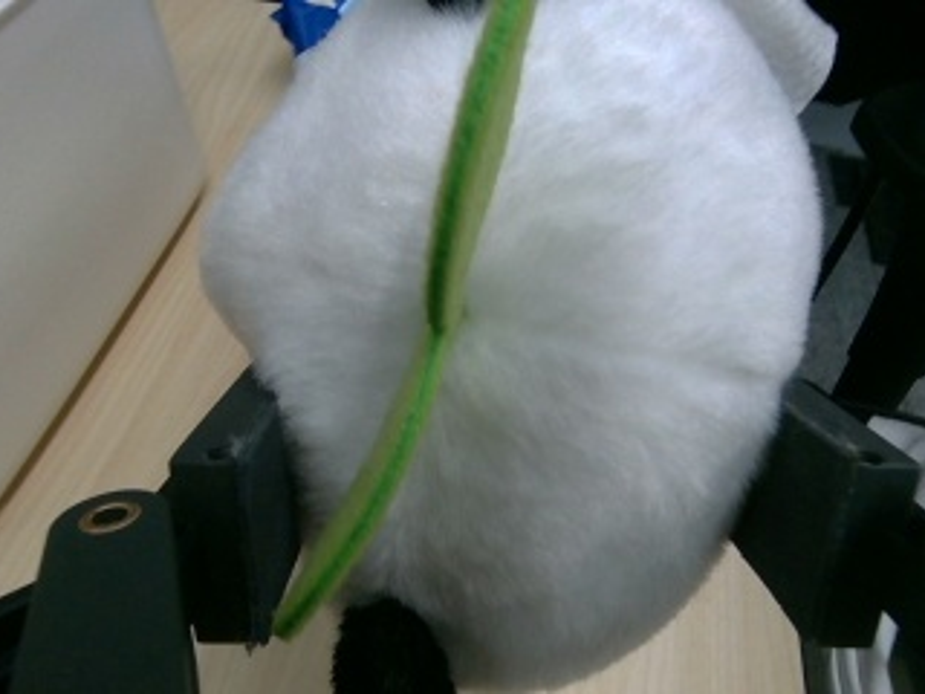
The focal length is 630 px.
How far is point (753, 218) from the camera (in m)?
0.07
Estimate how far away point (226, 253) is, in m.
0.08
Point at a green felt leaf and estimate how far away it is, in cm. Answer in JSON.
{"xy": [481, 111], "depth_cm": 6.3}
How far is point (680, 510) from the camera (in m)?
0.07
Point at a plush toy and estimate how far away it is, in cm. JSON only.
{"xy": [579, 417], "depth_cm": 7.3}
